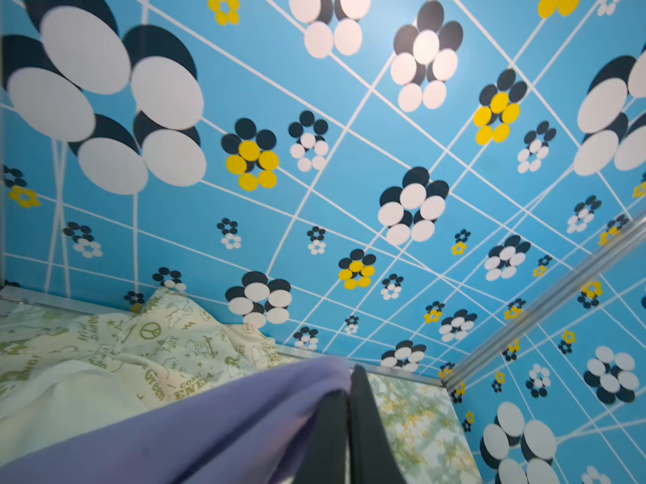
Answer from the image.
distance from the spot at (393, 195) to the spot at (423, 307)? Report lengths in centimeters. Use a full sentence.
A string stretched from the spot at (393, 195) to the spot at (423, 307) would measure 36.4 centimeters.
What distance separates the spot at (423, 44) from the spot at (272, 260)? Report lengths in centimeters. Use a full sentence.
Measured point to point, the spot at (423, 44) and the spot at (272, 260) are 46.8 centimeters apart.
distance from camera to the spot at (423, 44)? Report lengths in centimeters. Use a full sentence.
The range from the camera to the spot at (423, 44) is 38.9 centimeters.
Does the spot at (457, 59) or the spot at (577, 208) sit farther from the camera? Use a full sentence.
Of the spot at (457, 59) and the spot at (577, 208), the more remote from the camera is the spot at (577, 208).
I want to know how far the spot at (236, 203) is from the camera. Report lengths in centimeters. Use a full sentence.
Measured from the camera, the spot at (236, 203) is 51.8 centimeters away.
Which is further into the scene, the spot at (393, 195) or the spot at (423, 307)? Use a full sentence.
For the spot at (393, 195) versus the spot at (423, 307), the deeper object is the spot at (423, 307).
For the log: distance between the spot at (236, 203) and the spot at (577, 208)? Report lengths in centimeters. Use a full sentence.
The 3D distance between the spot at (236, 203) and the spot at (577, 208) comes to 76.6 centimeters.
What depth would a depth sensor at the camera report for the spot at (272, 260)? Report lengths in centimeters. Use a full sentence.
Along the camera's viewing axis, the spot at (272, 260) is 60.9 centimeters out.
